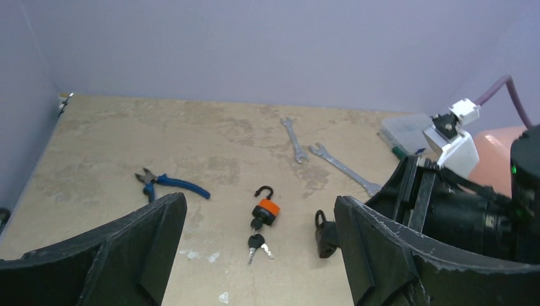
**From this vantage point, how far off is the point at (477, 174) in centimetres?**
About 58.2 cm.

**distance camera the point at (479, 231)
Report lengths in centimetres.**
About 20.2 cm.

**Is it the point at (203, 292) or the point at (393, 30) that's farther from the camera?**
The point at (393, 30).

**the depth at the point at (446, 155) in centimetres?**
About 26.0 cm.

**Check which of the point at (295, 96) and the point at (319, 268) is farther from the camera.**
The point at (295, 96).

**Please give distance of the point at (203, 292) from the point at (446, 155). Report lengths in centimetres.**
About 40.0 cm.

